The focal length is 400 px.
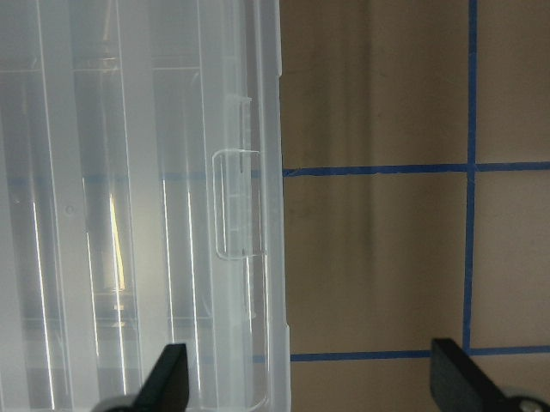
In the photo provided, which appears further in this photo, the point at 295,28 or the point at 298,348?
the point at 298,348

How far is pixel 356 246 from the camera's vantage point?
507mm

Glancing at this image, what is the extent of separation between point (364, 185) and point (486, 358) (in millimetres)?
282

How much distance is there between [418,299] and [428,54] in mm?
305

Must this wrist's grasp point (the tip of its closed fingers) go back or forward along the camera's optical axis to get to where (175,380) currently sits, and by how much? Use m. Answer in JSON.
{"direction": "back", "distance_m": 0.030}

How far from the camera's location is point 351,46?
47.9cm

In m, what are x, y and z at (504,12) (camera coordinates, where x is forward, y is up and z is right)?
(0.475, 0.232, 0.272)

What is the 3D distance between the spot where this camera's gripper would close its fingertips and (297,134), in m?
0.362

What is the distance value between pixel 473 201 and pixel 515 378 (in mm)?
248

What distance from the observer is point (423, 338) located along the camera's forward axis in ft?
1.708

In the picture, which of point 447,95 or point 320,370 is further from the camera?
point 320,370

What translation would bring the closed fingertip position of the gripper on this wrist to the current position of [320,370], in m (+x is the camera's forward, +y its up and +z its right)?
(0.365, -0.159, 0.045)

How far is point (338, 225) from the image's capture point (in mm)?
504

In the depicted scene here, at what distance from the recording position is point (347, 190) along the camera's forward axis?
1.637ft

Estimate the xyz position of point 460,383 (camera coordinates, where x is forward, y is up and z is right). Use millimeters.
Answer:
(121, -54, 56)

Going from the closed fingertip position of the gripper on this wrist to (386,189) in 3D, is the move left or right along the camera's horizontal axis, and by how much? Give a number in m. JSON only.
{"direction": "right", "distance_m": 0.125}

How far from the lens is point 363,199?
1.642ft

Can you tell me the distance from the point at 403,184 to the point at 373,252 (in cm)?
9.4

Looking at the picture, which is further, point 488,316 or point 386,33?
point 488,316

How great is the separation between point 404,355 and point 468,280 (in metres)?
0.129

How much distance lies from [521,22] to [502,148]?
151mm

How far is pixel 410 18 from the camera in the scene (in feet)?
1.561

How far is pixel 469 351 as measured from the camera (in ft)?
1.715

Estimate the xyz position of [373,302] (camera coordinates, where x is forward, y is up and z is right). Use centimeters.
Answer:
(51.5, -12.5, 12.4)

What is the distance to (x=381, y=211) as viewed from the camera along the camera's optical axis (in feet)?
1.647
